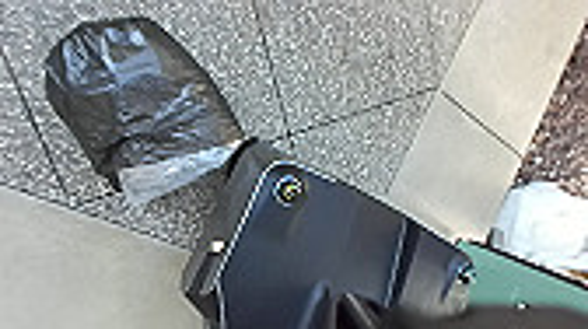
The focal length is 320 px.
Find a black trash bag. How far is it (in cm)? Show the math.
Pixel: (138, 99)
Edges: (81, 143), (193, 64)
Apparent span = sqrt((193 - 81)^2 + (143 - 64)^2) = 137 px
True span: about 25.2 cm
Distance from the camera = focal length * true span / apparent span = 320 * 25.2 / 137 = 58.9 cm
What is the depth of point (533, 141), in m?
1.425
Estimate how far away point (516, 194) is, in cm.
141.9
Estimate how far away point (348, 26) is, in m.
0.949
